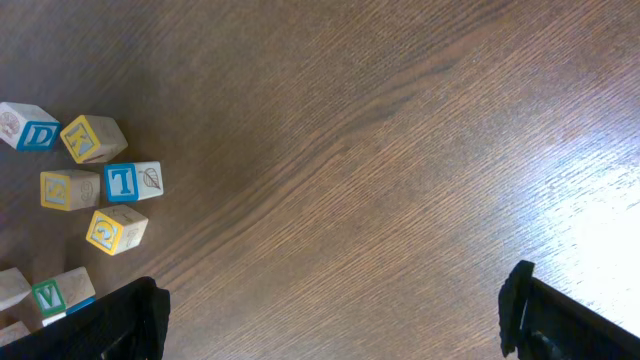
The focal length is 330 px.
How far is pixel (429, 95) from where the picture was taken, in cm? 23.7 cm
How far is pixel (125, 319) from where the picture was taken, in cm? 7.5 cm
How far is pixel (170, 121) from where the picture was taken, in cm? 28.1 cm
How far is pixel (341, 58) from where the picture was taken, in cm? 24.6 cm
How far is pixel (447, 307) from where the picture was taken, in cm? 25.1 cm
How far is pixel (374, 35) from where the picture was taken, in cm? 24.0 cm
